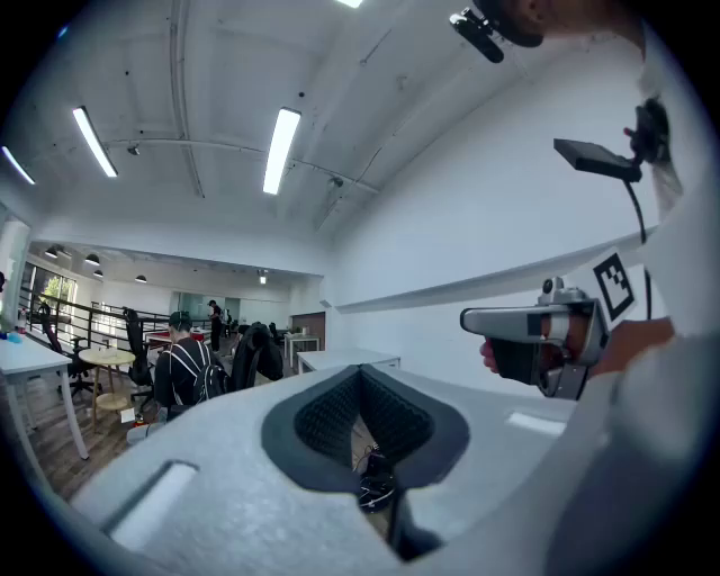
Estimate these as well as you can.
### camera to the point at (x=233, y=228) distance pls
About 262.3 cm

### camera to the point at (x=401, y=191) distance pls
About 194.2 cm

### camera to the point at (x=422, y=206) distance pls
About 164.9 cm

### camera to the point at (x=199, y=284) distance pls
About 406.2 cm

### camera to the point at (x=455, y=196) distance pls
About 132.6 cm

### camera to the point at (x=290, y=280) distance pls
About 549.4 cm

